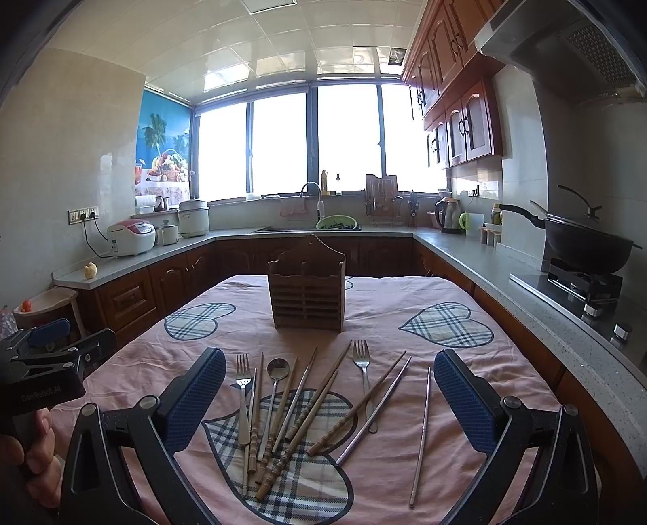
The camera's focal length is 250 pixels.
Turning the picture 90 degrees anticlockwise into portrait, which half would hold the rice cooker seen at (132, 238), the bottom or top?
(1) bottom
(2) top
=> 1
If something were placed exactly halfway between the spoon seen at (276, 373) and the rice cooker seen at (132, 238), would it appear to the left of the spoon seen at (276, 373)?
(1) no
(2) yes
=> 2
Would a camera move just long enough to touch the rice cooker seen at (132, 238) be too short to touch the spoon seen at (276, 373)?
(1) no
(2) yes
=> 1
